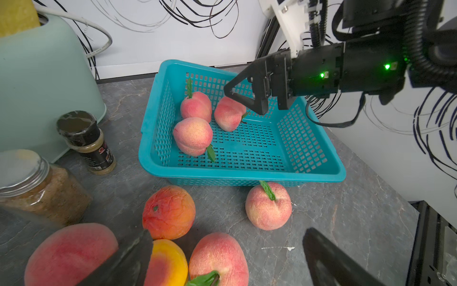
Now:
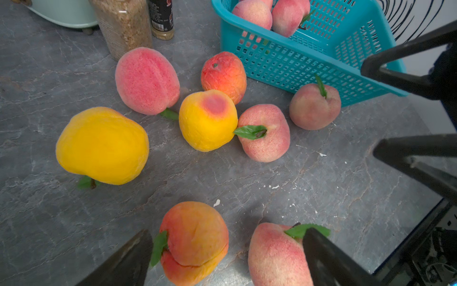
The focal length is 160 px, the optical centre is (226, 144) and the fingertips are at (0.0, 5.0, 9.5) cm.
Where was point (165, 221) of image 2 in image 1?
out of view
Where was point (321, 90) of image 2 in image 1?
[269, 194]
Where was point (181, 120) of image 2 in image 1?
out of view
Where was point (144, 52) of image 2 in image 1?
[60, 247]
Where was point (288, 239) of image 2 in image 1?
out of view
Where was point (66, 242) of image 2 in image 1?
out of view
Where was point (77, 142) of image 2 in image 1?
out of view
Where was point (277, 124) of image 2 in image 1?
[229, 266]
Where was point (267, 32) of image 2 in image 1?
[204, 172]
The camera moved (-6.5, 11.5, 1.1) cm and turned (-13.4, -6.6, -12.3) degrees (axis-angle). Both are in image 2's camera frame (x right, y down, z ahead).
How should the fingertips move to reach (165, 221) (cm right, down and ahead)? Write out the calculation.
Match in image 1: out of view, so can't triangulate
Depth ≈ 16.1 cm
Right of the camera ≈ -6.2 cm
Down from the camera ≈ 7.2 cm
From the fingertips = (right, down, depth) - fingertips = (-6.2, 7.2, 16.1) - (0.0, 5.0, 9.5) = (-6.2, 2.2, 6.6) cm
If I closed now, would that point be between the fingertips? no
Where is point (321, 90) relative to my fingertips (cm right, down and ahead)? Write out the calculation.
Match in image 1: (269, 194)
Lens distortion: small, but non-square pixels can throw off triangulation
Depth ≈ 26.1 cm
Right of the camera ≈ 15.5 cm
Down from the camera ≈ -8.3 cm
From the fingertips = (right, down, depth) - fingertips = (15.5, -8.3, 26.1) - (0.0, 5.0, 9.5) = (15.5, -13.3, 16.6) cm
If I closed now, would that point be between the fingertips? no
